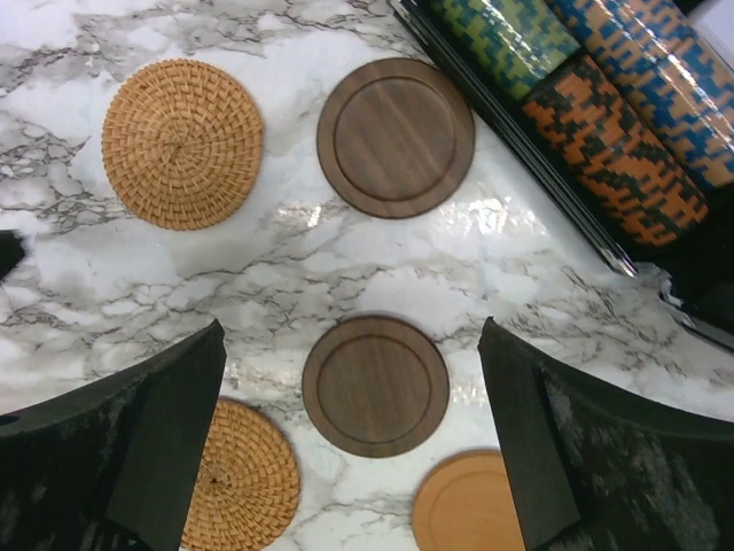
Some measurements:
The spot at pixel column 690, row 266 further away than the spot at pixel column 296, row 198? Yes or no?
no
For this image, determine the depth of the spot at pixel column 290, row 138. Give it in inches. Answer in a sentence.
As far as I can tell, the spot at pixel column 290, row 138 is 10.5 inches from the camera.
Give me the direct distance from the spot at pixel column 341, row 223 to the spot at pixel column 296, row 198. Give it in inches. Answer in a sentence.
The direct distance between the spot at pixel column 341, row 223 and the spot at pixel column 296, row 198 works out to 1.2 inches.
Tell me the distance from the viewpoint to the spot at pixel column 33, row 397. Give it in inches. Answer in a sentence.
In this image, the depth of the spot at pixel column 33, row 397 is roughly 11.6 inches.
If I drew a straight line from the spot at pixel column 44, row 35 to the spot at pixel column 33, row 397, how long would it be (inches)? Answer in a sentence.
The vector from the spot at pixel column 44, row 35 to the spot at pixel column 33, row 397 has a length of 9.0 inches.
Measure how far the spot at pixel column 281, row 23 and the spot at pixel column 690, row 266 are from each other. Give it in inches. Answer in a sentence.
The spot at pixel column 281, row 23 and the spot at pixel column 690, row 266 sit about 10.1 inches from each other.
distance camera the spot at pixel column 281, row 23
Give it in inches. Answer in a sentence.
From the viewpoint of this photo, the spot at pixel column 281, row 23 is 10.2 inches away.
